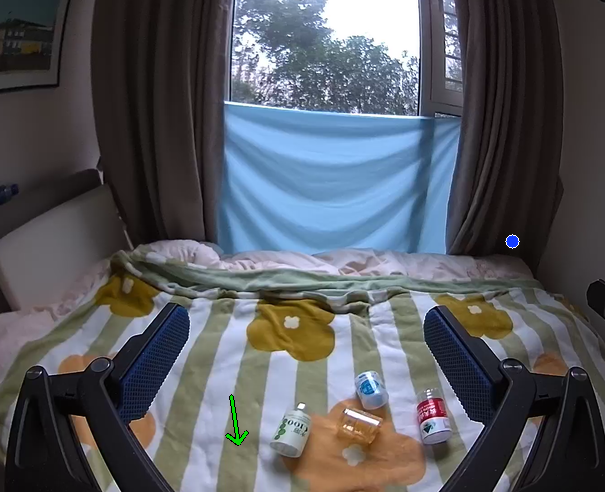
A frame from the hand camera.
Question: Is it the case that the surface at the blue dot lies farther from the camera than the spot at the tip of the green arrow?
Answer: yes

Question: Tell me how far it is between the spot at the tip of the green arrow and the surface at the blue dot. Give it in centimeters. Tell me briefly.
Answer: Best guess: 138.0 cm.

